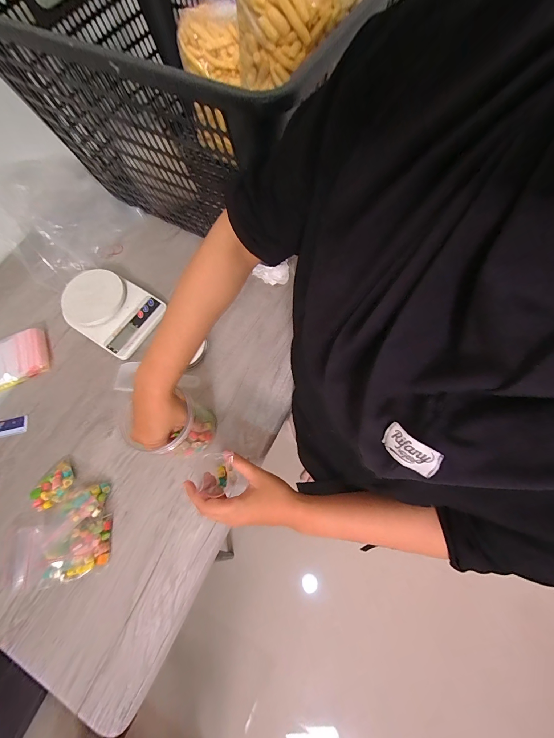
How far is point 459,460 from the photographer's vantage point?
167 mm

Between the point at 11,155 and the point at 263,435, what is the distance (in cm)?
70.1

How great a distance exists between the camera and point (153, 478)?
0.45 m

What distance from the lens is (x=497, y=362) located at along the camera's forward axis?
0.14 metres

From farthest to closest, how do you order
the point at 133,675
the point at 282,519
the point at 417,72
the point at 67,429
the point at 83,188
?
the point at 83,188 → the point at 67,429 → the point at 133,675 → the point at 282,519 → the point at 417,72

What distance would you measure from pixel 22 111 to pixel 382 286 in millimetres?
714

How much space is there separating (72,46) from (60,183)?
1.347 ft

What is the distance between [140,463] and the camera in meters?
0.46

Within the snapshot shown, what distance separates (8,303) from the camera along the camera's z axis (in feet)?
1.93

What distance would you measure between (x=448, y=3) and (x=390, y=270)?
0.447 ft

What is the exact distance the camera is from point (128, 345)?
0.52 meters

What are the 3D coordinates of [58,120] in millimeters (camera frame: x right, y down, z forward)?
(-350, -399, 472)

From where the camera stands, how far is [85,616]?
38.7cm

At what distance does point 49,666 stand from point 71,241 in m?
0.69

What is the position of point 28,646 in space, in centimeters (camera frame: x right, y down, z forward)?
(-33.4, 37.4, 38.6)

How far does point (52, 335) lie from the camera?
0.56 m

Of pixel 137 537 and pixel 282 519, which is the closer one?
pixel 282 519

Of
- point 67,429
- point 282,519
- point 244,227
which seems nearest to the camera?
point 244,227

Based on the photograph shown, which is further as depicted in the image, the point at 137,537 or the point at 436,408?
the point at 137,537

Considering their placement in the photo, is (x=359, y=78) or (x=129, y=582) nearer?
(x=359, y=78)

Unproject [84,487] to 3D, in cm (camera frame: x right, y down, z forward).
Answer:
(-29.3, 18.1, 43.7)

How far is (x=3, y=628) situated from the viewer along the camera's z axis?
1.316ft

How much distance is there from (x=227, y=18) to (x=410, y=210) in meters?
0.58
